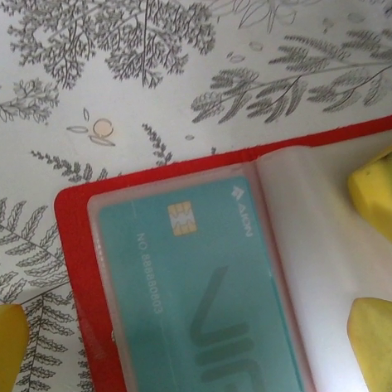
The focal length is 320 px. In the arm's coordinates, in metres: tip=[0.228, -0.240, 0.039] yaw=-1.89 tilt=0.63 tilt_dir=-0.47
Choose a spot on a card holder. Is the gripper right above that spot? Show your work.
Card holder: pixel (75, 249)
Going straight down, the gripper lands at: (181, 309)
Offset right in the picture ≈ -0.037 m
Offset up in the picture ≈ 0.020 m
Picture right, in the arm's axes = (cos(yaw), sin(yaw)) = (cos(-1.89), sin(-1.89)) = (-0.314, -0.949)
Picture up, in the arm's axes = (-sin(yaw), cos(yaw)) = (0.949, -0.314)
Move = offset right · picture right + offset up · picture up = -0.037 · (-0.314, -0.949) + 0.020 · (0.949, -0.314) = (0.031, 0.029) m
Target = tip + move = (0.228, -0.240) + (0.031, 0.029) = (0.259, -0.211) m
Distance to move = √(0.031² + 0.029²) = 0.042 m
Lined up (within 0.02 m)? 0.042 ≥ 0.02, so no
